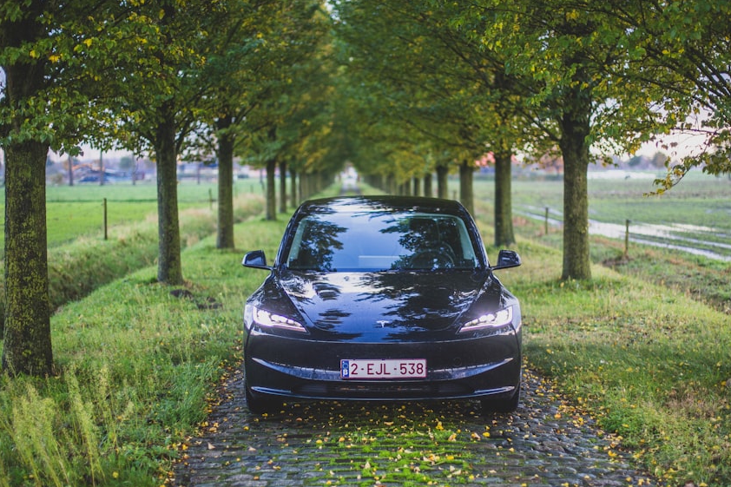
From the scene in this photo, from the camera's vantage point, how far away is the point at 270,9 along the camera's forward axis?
1389 centimetres

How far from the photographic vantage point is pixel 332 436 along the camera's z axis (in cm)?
524

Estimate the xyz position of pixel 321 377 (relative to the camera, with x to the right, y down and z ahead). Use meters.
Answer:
(-0.33, 1.01, 5.13)

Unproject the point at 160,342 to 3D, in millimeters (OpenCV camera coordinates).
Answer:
(-2457, 1187, 8178)

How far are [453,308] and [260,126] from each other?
52.9 feet

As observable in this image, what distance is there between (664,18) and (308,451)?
4.67 meters

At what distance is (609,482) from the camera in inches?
173

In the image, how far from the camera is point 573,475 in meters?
4.51

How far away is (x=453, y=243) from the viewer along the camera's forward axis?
674 centimetres

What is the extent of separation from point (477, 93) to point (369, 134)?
14126 millimetres

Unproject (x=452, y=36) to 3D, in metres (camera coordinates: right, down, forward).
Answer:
(1.67, -3.96, 13.04)

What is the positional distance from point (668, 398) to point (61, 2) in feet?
23.9

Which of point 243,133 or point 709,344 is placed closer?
point 709,344

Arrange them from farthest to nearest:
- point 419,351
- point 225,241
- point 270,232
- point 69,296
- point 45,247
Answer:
point 270,232
point 225,241
point 69,296
point 45,247
point 419,351

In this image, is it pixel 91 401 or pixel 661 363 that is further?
pixel 661 363

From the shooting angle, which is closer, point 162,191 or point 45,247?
point 45,247

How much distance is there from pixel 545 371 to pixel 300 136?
2440cm

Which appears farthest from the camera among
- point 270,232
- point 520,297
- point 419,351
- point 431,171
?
point 431,171

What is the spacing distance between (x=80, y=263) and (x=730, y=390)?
47.9 ft

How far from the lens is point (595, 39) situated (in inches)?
267

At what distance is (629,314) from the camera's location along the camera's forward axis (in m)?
9.89

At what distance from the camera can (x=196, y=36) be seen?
9.24 meters

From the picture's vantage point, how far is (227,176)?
19637 mm
